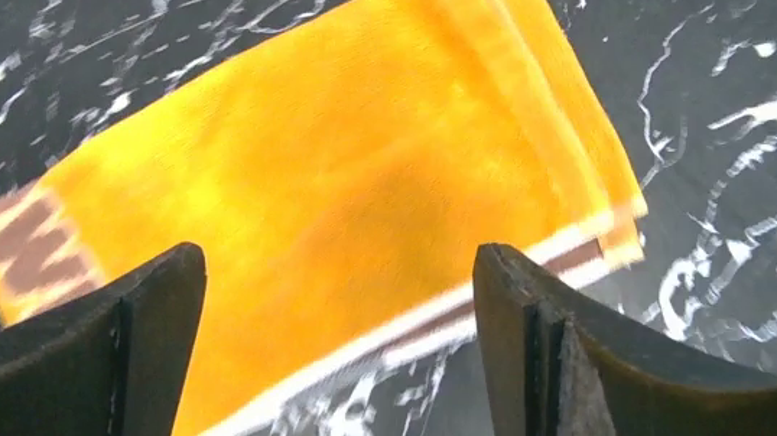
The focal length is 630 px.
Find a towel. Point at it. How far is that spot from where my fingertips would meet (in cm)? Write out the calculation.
Where the fingertips would meet: at (337, 255), depth ≈ 14.9 cm
Towel: at (399, 139), depth ≈ 24.9 cm
Forward = object depth − fingertip depth = 24.9 − 14.9 = 10.0 cm
Right of the fingertips ≈ 1.9 cm
Down from the fingertips ≈ -3.4 cm
Total distance = √(forward² + right² + down²) = √(10.0² + 1.9² + (-3.4)²) = 10.7 cm
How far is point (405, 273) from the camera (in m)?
0.244
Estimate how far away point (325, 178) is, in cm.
25.0
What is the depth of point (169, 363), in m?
0.122
